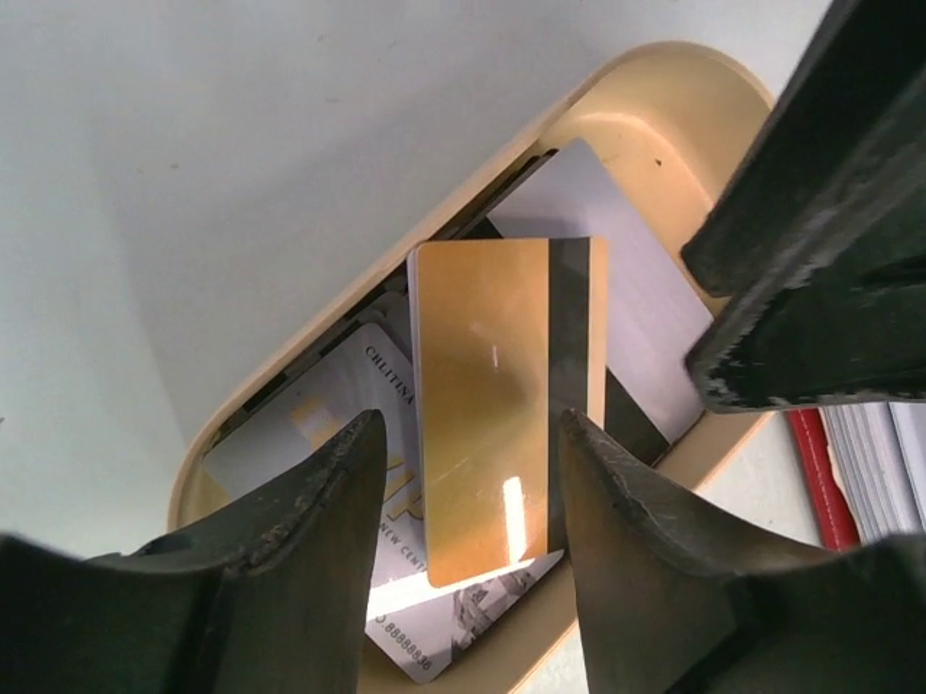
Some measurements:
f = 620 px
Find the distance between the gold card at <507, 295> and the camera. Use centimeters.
15 centimeters
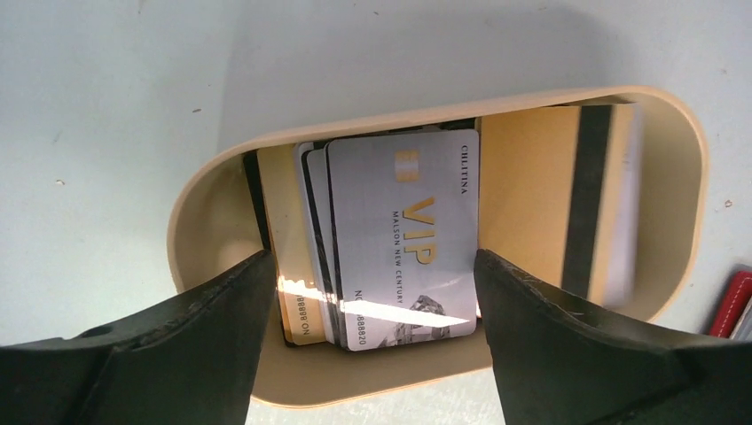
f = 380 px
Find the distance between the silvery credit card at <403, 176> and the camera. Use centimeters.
14 centimeters
